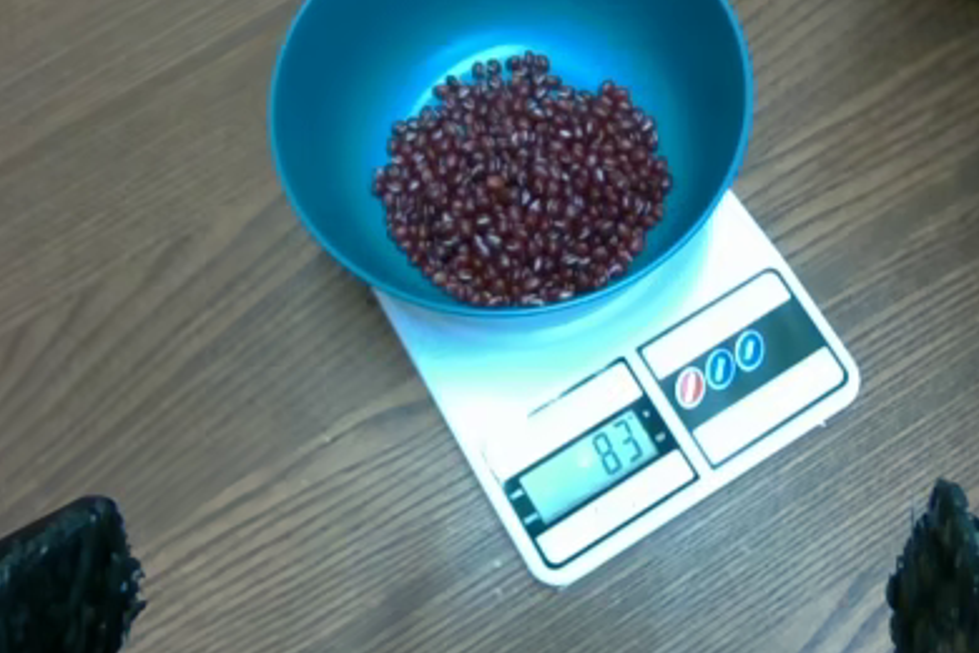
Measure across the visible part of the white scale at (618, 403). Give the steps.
Real span: about 15.1 cm
Edges: (462, 446), (784, 262)
Span in the image = sqrt((784 - 462)^2 + (446 - 262)^2) = 371 px
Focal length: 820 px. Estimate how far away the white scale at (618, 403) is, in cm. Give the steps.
Distance = focal length * real span / span in the image = 820 * 15.1 / 371 = 33.4 cm
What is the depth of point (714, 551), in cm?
32.0
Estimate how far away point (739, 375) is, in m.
0.325
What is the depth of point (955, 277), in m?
0.352
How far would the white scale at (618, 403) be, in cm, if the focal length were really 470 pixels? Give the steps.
Distance = focal length * real span / span in the image = 470 * 15.1 / 371 = 19.1 cm
